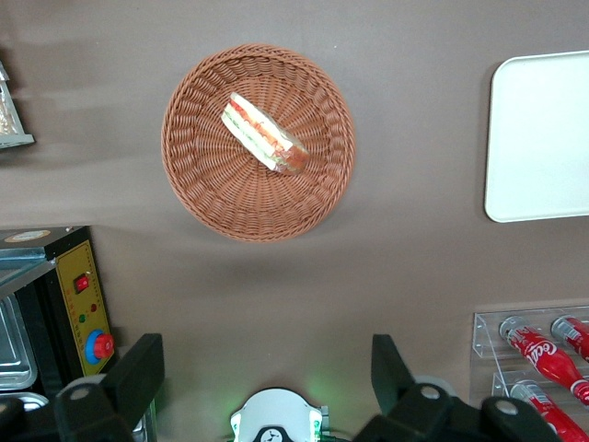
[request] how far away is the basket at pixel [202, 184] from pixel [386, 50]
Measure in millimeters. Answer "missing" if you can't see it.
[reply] 362 mm.
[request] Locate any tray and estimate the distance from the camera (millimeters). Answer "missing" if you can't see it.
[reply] [543, 138], 588 mm
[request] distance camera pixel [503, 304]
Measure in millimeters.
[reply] 675 mm.
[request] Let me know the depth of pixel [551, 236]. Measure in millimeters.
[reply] 637 mm.
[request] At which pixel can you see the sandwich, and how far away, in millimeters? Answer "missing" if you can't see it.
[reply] [262, 133], 485 mm
